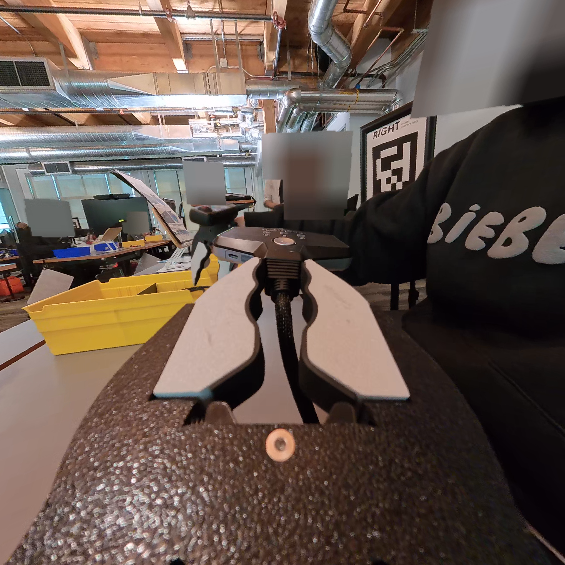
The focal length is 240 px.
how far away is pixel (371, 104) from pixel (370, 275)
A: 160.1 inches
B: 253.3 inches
A: 160.1 inches
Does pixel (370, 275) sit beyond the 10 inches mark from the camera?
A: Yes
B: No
A: Yes
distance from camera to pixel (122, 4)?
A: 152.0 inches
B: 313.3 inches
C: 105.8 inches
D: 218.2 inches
C: 105.8 inches
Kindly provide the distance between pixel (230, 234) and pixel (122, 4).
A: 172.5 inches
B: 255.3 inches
A: 172.5 inches
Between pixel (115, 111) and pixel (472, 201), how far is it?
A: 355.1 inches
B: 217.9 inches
B: 217.9 inches
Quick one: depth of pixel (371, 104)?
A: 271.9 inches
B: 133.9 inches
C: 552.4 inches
B: 133.9 inches
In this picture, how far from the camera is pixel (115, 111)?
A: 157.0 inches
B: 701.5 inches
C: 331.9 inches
A: 157.0 inches
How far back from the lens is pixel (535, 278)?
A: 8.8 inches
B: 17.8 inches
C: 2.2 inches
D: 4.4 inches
A: 8.8 inches
